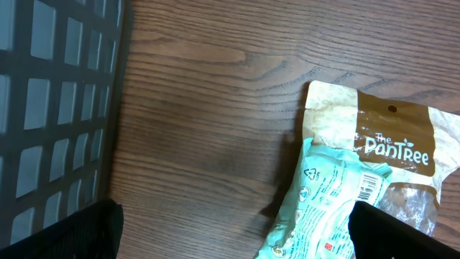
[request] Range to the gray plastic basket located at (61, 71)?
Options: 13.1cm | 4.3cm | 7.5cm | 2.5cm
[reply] 13.1cm
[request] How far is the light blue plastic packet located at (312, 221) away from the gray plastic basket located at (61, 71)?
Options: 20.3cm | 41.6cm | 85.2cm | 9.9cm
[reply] 20.3cm
